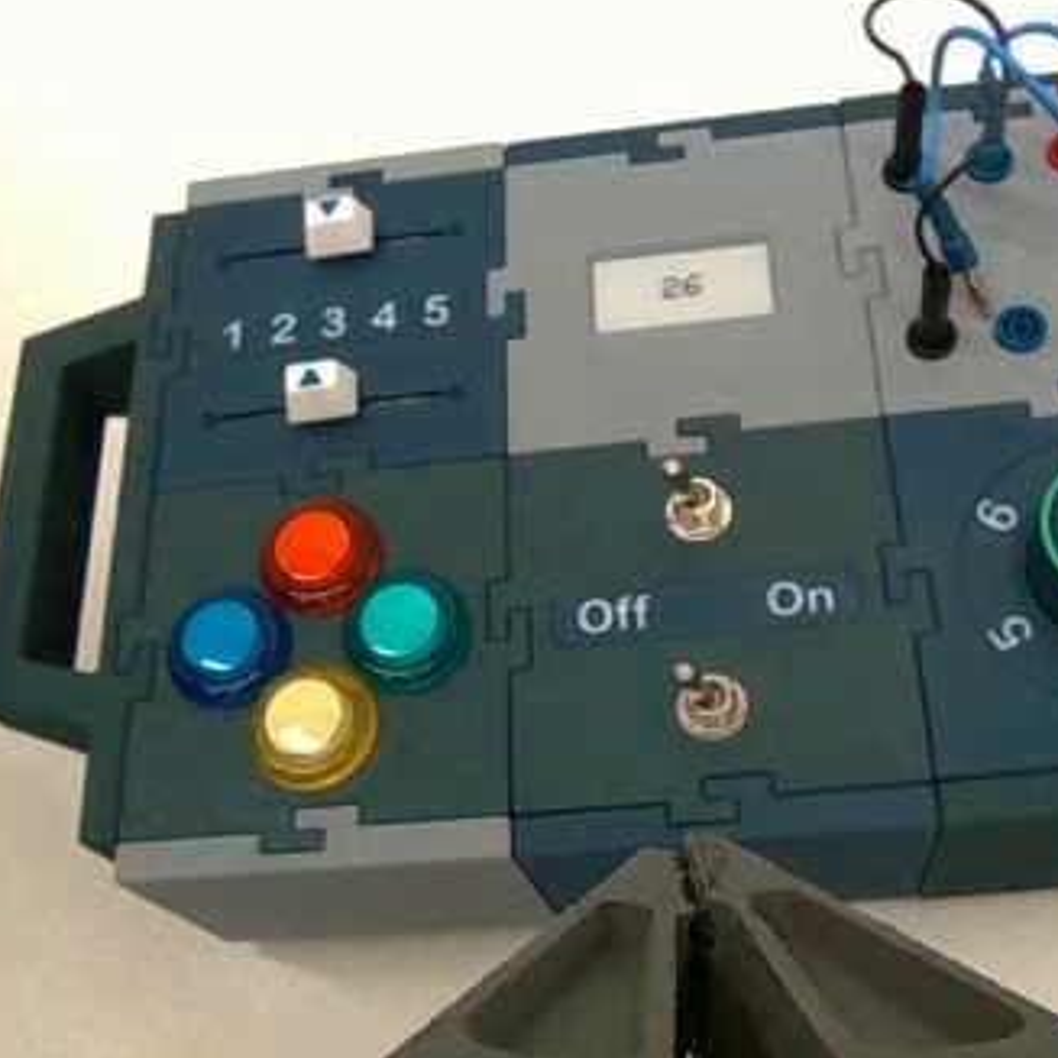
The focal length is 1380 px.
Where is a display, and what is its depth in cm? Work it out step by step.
Pixel: (681, 286)
Endpoints: (594, 297), (771, 278)
Apparent size = √((771 − 594)² + (297 − 278)²) = 178 px
True size ≈ 5.0 cm
Distance from the camera = focal length × true size ÷ apparent size = 1380 × 5.0 ÷ 178 = 38.8 cm
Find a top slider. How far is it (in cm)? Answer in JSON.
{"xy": [344, 224], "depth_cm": 39.6}
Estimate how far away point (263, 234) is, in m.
0.411
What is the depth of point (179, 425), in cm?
38.8
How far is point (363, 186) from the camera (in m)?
0.414
